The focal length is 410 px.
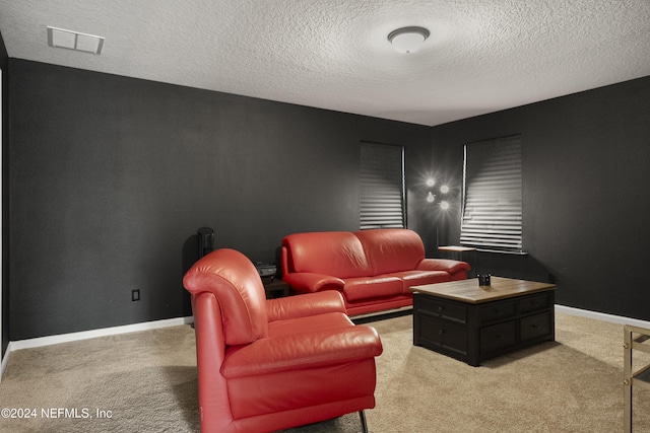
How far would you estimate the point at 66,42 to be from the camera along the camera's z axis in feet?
11.0

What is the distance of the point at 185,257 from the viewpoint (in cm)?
447

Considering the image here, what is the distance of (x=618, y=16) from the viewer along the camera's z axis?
2969 millimetres

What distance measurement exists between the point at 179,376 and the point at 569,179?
4752 millimetres

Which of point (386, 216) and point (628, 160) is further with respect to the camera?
point (386, 216)

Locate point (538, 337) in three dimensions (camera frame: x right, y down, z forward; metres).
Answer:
(1.90, 1.08, 3.60)

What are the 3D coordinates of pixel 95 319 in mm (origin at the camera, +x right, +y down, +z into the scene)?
(-2264, 1024, 4004)

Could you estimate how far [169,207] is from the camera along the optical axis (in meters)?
4.39

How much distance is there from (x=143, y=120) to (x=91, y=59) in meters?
0.73

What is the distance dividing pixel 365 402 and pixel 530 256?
4085 mm

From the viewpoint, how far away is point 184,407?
8.09 ft

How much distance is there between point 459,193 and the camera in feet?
20.5

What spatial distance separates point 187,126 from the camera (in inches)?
178

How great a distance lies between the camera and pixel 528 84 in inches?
180

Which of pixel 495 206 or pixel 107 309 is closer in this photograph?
pixel 107 309

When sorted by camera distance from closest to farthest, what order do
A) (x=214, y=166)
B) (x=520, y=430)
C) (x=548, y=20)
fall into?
(x=520, y=430)
(x=548, y=20)
(x=214, y=166)

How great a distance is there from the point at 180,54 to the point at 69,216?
6.17ft

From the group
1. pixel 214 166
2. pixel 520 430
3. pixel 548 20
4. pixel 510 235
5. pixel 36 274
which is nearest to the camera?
pixel 520 430

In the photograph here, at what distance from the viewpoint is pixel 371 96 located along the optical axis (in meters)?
5.04

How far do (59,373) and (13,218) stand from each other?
154cm

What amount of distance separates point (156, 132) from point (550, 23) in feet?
12.4

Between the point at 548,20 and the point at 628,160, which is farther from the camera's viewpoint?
the point at 628,160

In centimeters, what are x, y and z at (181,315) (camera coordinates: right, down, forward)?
(-157, 109, 444)
